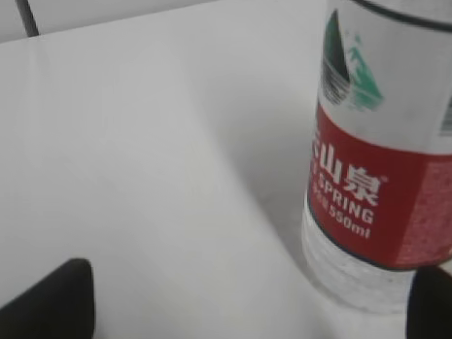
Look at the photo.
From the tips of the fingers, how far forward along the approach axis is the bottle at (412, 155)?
About 1.6cm.
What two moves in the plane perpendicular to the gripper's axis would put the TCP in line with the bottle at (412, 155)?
Right: 4.1cm, then up: 2.8cm.
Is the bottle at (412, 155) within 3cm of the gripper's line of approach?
No.
